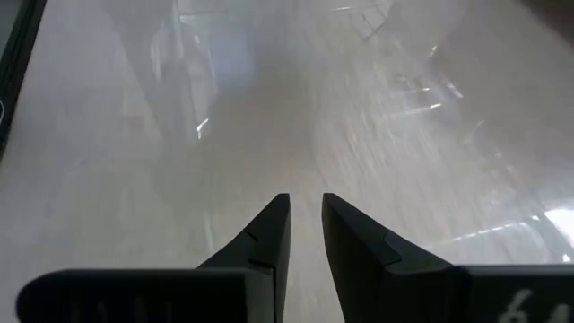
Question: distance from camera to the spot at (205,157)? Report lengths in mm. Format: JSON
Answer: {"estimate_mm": 201}

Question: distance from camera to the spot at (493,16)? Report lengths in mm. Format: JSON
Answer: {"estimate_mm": 331}

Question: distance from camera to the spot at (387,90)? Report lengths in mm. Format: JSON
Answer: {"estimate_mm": 250}

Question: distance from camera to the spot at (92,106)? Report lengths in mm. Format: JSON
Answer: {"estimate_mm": 221}

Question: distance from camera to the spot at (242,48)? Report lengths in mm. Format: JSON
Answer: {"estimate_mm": 271}

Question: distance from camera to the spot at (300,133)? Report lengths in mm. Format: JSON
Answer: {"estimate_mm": 218}

